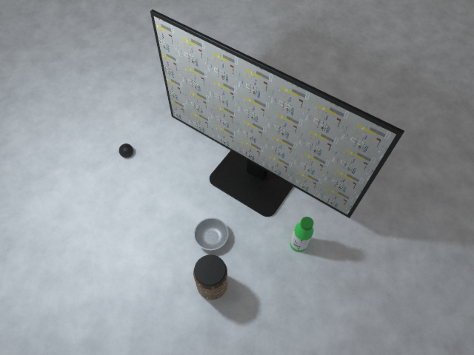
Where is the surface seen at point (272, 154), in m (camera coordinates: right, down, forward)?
(0.090, -0.058, 0.974)

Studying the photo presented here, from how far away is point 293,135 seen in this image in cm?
86.7

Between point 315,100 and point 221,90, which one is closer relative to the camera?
point 315,100

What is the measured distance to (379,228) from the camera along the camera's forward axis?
1071mm

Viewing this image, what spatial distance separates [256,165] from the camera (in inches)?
42.68

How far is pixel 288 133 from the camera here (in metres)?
0.872

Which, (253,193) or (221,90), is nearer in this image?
(221,90)

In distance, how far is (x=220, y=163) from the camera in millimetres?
1160

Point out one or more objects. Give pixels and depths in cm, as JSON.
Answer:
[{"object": "ball", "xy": [126, 150], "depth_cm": 114.5}, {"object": "bowl", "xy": [210, 234], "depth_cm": 105.2}]

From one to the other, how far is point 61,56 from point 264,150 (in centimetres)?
88.7

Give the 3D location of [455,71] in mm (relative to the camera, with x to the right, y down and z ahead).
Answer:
(776, -377, 1381)

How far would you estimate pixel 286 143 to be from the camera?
35.62 inches

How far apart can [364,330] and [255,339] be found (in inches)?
10.44

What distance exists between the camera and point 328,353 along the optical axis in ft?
2.985

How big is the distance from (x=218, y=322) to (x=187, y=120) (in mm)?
547

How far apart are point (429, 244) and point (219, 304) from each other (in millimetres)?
585

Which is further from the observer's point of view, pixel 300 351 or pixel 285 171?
pixel 285 171

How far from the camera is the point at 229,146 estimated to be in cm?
107.1
